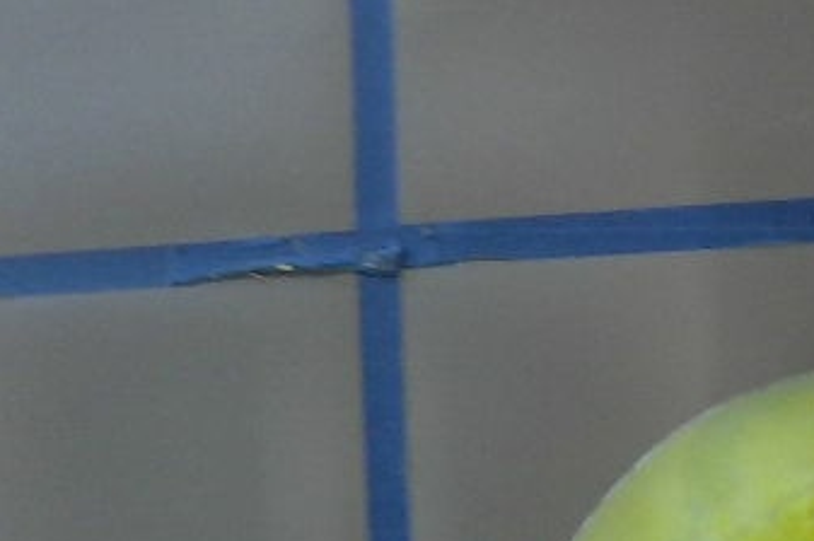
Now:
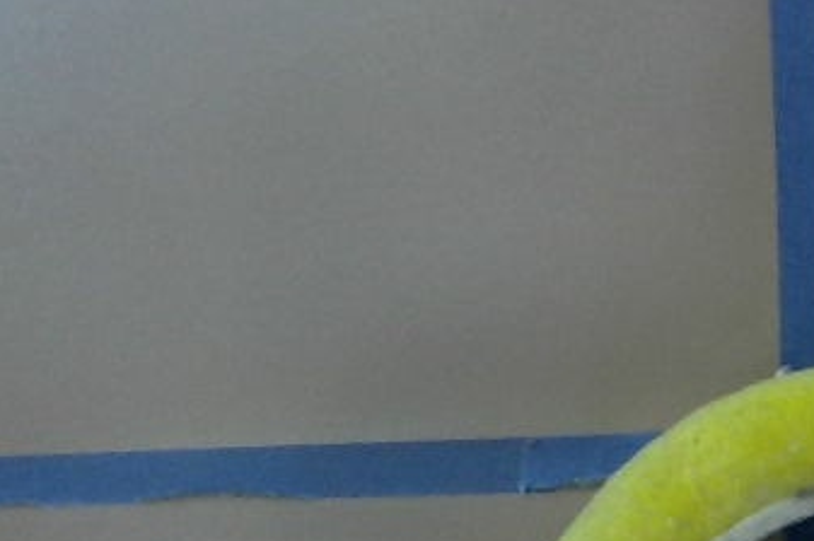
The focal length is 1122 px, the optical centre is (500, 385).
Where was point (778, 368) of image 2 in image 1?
[353, 187]
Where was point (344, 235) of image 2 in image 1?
[35, 94]
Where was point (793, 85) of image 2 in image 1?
out of view
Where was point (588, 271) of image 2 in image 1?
[217, 118]
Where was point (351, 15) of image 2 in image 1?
out of view
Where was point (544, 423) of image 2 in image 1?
[186, 234]
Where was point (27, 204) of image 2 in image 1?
out of view
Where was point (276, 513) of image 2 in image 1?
out of view
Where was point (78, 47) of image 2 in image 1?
out of view
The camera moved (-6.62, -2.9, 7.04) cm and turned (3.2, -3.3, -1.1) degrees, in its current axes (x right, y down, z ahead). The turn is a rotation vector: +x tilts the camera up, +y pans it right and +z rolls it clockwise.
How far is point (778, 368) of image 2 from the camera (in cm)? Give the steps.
Same point in image 1: (353, 187)
Lens distortion: small
Without the rotation = (353, 187) rotated by (-3.2, 3.3, 1.1) degrees = (422, 250)
Shift in x = 422 − 778 = -356 px
Pixels from centre = 422 − 500 = -78 px
Depth = (focal length × move right − pixels from centre × move ahead) ÷ shift = (1122 × (-6.62) − (-78) × 7.04) ÷ (-356) = (-7427.64 − (-549.12)) ÷ (-356) = -6878.52 ÷ (-356) = 19.3 cm
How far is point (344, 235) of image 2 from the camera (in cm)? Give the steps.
Same point in image 1: (35, 94)
Lens distortion: small
Without the rotation = (35, 94) rotated by (-3.2, 3.3, 1.1) degrees = (119, 158)
Shift in x = 119 − 344 = -225 px
Pixels from centre = 119 − 500 = -381 px
Depth = (focal length × move right − pixels from centre × move ahead) ÷ shift = (1122 × (-6.62) − (-381) × 7.04) ÷ (-225) = (-7427.64 − (-2682.24)) ÷ (-225) = -4745.4 ÷ (-225) = 21.1 cm
